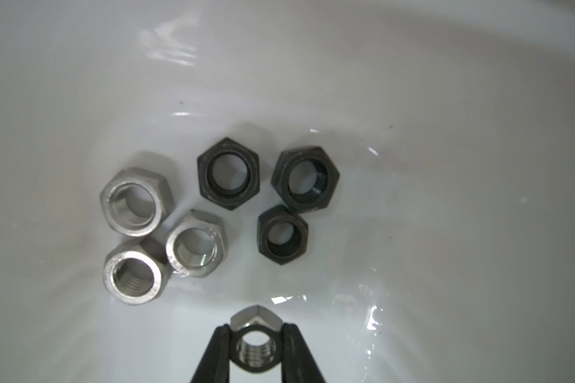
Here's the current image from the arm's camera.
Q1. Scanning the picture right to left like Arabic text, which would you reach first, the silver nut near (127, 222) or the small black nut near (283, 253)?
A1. the small black nut

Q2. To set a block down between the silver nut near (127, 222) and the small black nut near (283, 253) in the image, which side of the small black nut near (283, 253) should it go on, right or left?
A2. left

